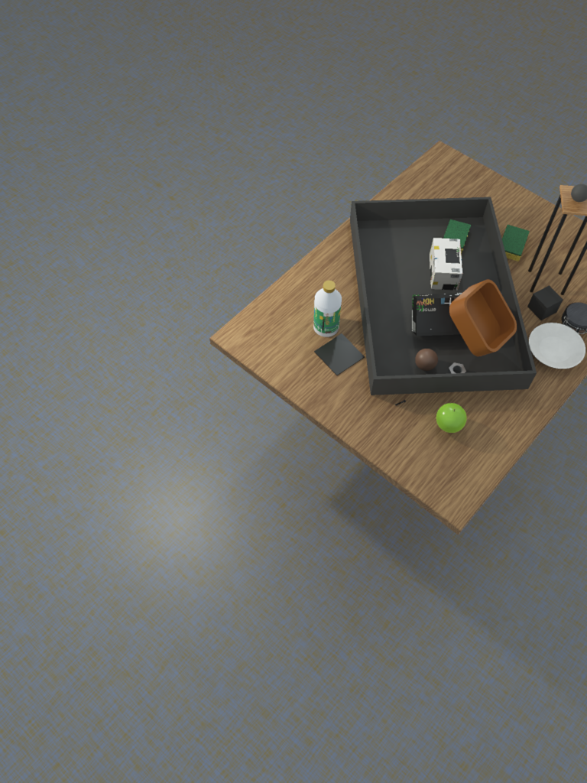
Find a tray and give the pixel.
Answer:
[483, 318]

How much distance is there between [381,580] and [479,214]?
113.7cm

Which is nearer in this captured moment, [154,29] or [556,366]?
[556,366]

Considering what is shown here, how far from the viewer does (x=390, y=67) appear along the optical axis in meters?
3.569

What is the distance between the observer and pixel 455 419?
1.750m

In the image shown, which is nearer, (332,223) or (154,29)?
(332,223)

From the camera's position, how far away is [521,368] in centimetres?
188.6

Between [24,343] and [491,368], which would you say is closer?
[491,368]

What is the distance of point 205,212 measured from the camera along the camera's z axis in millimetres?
3065

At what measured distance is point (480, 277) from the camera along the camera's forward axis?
2052 millimetres

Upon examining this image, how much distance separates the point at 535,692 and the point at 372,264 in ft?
4.258

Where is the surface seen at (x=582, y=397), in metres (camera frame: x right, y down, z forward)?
(1.023, 0.020, 2.611)

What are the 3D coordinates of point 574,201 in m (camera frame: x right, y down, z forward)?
(0.678, -0.458, 1.782)

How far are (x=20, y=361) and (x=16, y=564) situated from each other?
0.766m

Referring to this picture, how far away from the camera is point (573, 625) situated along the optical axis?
2199 mm

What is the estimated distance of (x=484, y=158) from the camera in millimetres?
3242

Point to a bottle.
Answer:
[327,310]

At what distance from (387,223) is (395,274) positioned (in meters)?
0.194

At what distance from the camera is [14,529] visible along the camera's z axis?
2.344m
